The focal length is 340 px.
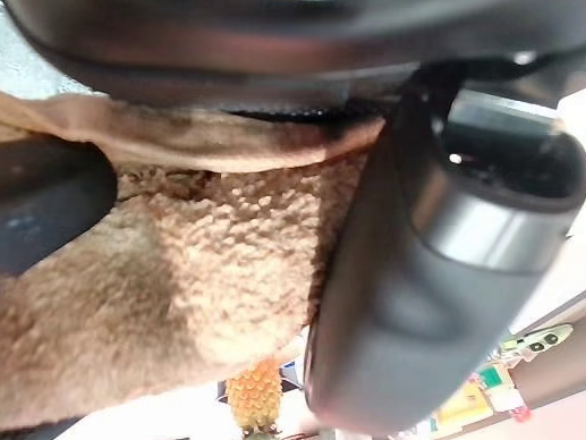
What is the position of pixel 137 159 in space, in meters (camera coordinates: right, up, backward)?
(-0.043, 0.017, -0.094)

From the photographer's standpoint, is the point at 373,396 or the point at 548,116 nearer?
the point at 548,116

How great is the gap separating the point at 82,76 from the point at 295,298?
0.208 ft

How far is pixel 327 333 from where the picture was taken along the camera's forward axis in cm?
8.0

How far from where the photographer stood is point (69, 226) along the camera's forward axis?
3.34 inches

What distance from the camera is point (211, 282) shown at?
8.6 cm

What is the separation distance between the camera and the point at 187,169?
91mm

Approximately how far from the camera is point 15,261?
0.078 metres

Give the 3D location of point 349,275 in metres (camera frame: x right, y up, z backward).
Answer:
(0.012, -0.011, -0.070)

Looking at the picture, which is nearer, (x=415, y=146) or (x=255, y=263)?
(x=415, y=146)

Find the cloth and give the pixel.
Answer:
(196, 288)

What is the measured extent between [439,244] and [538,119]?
2.6cm

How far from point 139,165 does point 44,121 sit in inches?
1.03

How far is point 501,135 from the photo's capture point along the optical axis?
55 millimetres

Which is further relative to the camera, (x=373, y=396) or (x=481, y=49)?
(x=373, y=396)

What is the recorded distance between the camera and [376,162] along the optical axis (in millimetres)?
61

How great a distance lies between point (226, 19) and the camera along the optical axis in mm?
47

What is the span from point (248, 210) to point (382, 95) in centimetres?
3.9
